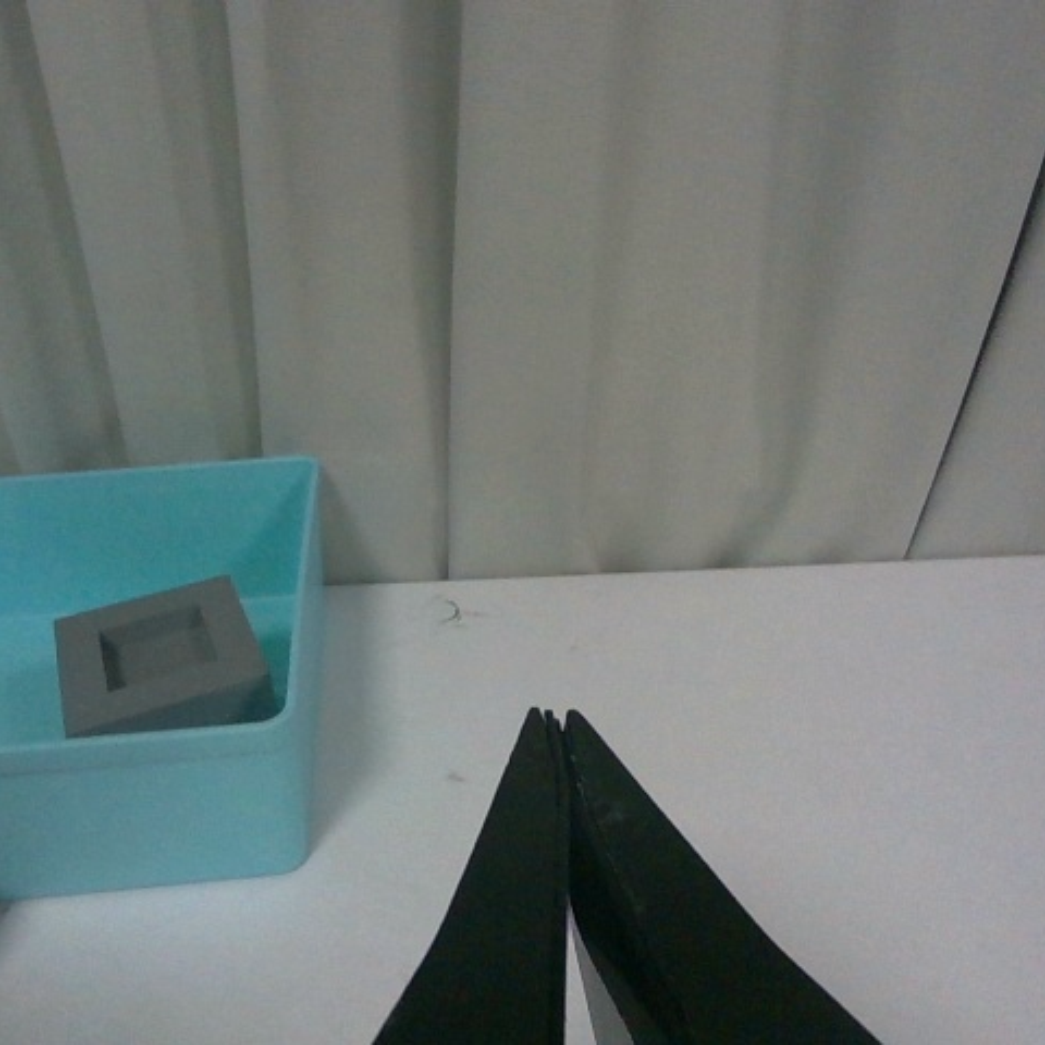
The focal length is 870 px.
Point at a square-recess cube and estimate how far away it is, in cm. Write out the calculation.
Position in the image: (170, 658)
Edges: (60, 669), (257, 647)
Apparent size = √((257 - 60)² + (669 - 647)²) = 198 px
Actual size ≈ 9.1 cm
Distance from the camera = focal length × actual size / apparent size = 870 × 9.1 / 198 = 40.0 cm
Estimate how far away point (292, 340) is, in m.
0.489
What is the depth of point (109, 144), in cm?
42.4
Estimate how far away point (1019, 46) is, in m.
0.407
